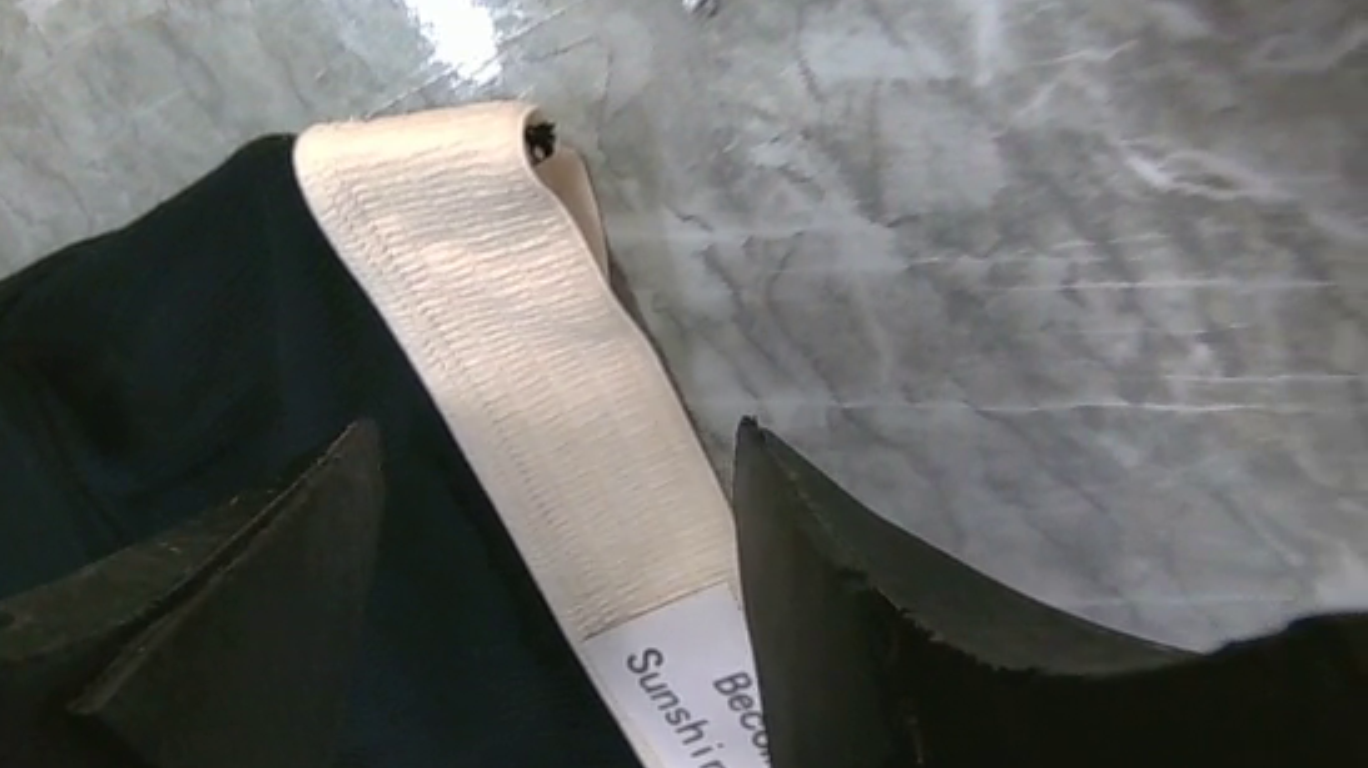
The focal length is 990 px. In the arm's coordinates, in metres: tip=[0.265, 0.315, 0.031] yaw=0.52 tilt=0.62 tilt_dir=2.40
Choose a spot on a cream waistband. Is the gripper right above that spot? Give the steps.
Cream waistband: pixel (503, 358)
Spot straight below the gripper: (557, 439)
Error right in the image ≈ -0.008 m
Error up in the image ≈ 0.013 m
Image right, in the arm's axes = (cos(yaw), sin(yaw)) = (cos(0.52), sin(0.52)) = (0.868, 0.497)
Image up, in the arm's axes = (-sin(yaw), cos(yaw)) = (-0.497, 0.868)
Move = error right * image right + error up * image up = -0.008 * (0.868, 0.497) + 0.013 * (-0.497, 0.868) = (-0.013, 0.007) m
Target = tip + move = (0.265, 0.315) + (-0.013, 0.007) = (0.252, 0.322) m
Length of the move = sqrt((-0.013)^2 + 0.007^2) = 0.015 m
Lined up (within 0.02 m)? 0.015 < 0.02, so yes
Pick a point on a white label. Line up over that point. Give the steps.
White label: pixel (731, 731)
Spot straight below the gripper: (557, 439)
Error right in the image ≈ 0.029 m
Error up in the image ≈ -0.057 m
Image right, in the arm's axes = (cos(yaw), sin(yaw)) = (cos(0.52), sin(0.52)) = (0.868, 0.497)
Image up, in the arm's axes = (-sin(yaw), cos(yaw)) = (-0.497, 0.868)
Move = error right * image right + error up * image up = 0.029 * (0.868, 0.497) + (-0.057) * (-0.497, 0.868) = (0.054, -0.035) m
Target = tip + move = (0.265, 0.315) + (0.054, -0.035) = (0.319, 0.280) m
Length of the move = sqrt(0.054^2 + (-0.035)^2) = 0.064 m
Lined up to begin with (within 0.02 m)? 0.064 >= 0.02, so no
